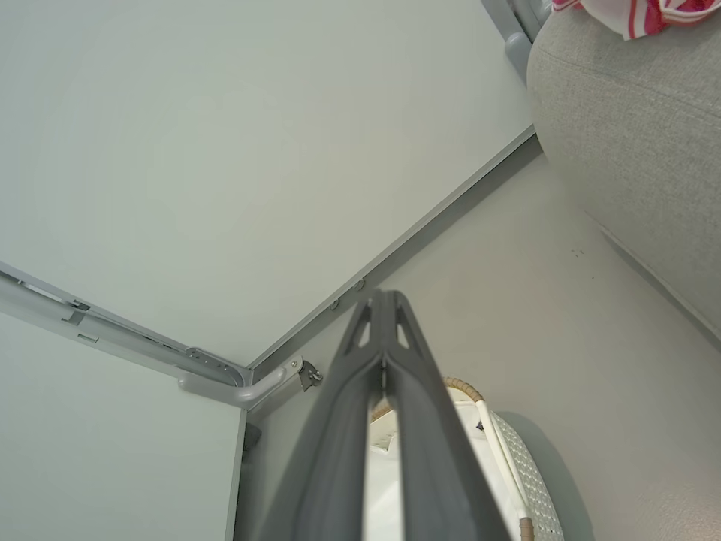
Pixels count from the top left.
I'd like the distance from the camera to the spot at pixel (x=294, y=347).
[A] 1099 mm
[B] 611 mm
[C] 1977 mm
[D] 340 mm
A
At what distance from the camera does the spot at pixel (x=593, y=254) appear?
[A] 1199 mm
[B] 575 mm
B
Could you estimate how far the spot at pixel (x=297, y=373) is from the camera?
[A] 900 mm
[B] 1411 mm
A
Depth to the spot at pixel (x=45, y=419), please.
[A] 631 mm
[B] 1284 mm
A
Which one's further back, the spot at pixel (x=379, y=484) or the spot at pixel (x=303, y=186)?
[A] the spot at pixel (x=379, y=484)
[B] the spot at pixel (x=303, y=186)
B
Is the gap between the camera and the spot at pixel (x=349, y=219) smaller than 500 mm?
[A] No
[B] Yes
A
